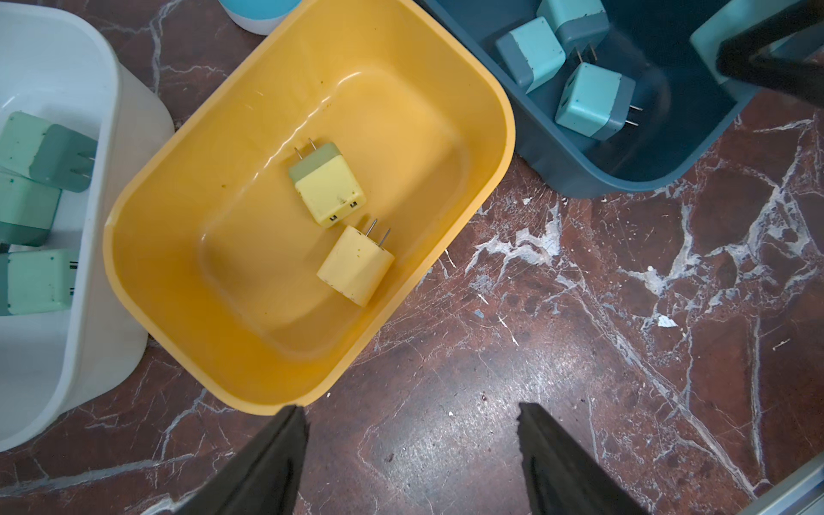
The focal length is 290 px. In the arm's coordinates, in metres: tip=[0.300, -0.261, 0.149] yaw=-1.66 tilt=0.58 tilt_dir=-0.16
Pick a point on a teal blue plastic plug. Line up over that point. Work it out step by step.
Teal blue plastic plug: at (596, 97)
Where the gripper would land: (402, 343)
Error right in the picture ~ 0.149 m
Error up in the picture ~ 0.178 m
Picture right, in the arm's axes = (cos(yaw), sin(yaw)) = (cos(-1.66), sin(-1.66)) = (-0.089, -0.996)
Picture up, in the arm's axes = (-sin(yaw), cos(yaw)) = (0.996, -0.089)
Move = error right * picture right + error up * picture up = 0.149 * (-0.089, -0.996) + 0.178 * (0.996, -0.089) = (0.164, -0.164) m
New position = tip + move = (0.300, -0.261) + (0.164, -0.164) = (0.464, -0.425) m
Distance to move = sqrt(0.164**2 + (-0.164)**2) = 0.232 m
Lined up already (within 0.02 m)? 0.232 >= 0.02, so no
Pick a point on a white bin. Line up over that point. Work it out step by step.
White bin: at (70, 355)
Where the gripper would land: (402, 343)
Error right in the picture ~ -0.186 m
Error up in the picture ~ 0.007 m (measured in the arm's xy plane; from this camera angle, the point appears below the landing spot)
Picture right, in the arm's axes = (cos(yaw), sin(yaw)) = (cos(-1.66), sin(-1.66)) = (-0.089, -0.996)
Picture up, in the arm's axes = (-sin(yaw), cos(yaw)) = (0.996, -0.089)
Move = error right * picture right + error up * picture up = -0.186 * (-0.089, -0.996) + 0.007 * (0.996, -0.089) = (0.024, 0.185) m
New position = tip + move = (0.300, -0.261) + (0.024, 0.185) = (0.324, -0.076) m
Distance to move = sqrt(0.024**2 + 0.185**2) = 0.187 m
Lined up already (within 0.02 m)? 0.187 >= 0.02, so no
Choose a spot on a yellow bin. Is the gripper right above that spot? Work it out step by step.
Yellow bin: at (362, 77)
Where the gripper would land: (402, 343)
Error right in the picture ~ -0.034 m
Error up in the picture ~ 0.206 m
Picture right, in the arm's axes = (cos(yaw), sin(yaw)) = (cos(-1.66), sin(-1.66)) = (-0.089, -0.996)
Picture up, in the arm's axes = (-sin(yaw), cos(yaw)) = (0.996, -0.089)
Move = error right * picture right + error up * picture up = -0.034 * (-0.089, -0.996) + 0.206 * (0.996, -0.089) = (0.208, 0.016) m
New position = tip + move = (0.300, -0.261) + (0.208, 0.016) = (0.508, -0.245) m
Distance to move = sqrt(0.208**2 + 0.016**2) = 0.209 m
Lined up (within 0.02 m)? 0.209 >= 0.02, so no
